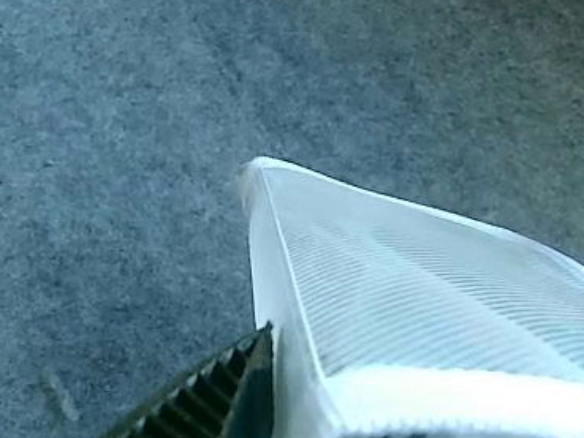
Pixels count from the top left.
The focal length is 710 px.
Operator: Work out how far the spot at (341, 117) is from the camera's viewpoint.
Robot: Its depth is about 41.5 centimeters.
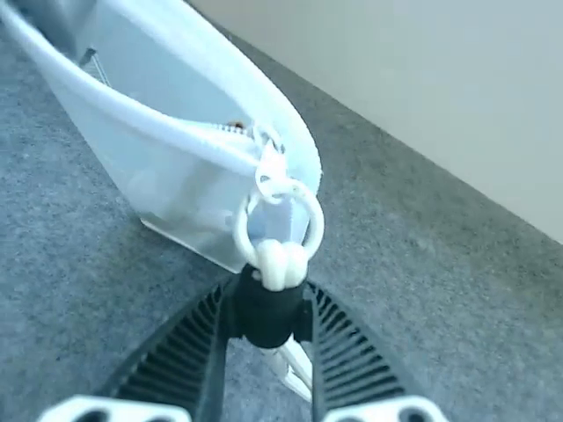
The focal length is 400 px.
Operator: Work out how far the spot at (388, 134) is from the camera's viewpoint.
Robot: Its depth is about 47.5 centimeters.
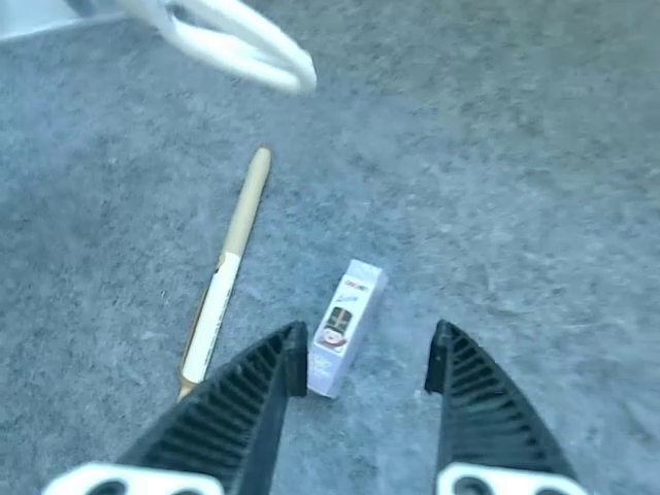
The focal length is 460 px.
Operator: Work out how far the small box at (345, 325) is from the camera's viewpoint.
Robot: Its depth is about 20.3 centimeters.
